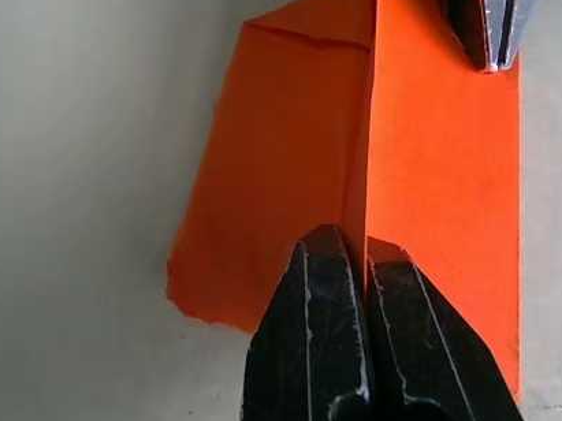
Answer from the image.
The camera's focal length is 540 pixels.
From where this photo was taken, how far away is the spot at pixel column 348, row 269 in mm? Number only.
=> 78
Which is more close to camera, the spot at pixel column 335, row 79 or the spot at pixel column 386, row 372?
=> spot at pixel column 386, row 372
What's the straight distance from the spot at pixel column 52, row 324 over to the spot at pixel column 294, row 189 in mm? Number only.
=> 70
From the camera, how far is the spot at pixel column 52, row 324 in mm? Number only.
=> 136
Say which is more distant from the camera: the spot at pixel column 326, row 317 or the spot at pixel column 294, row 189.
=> spot at pixel column 294, row 189
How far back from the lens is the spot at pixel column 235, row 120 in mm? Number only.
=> 130
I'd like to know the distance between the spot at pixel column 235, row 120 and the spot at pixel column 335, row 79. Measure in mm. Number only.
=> 26
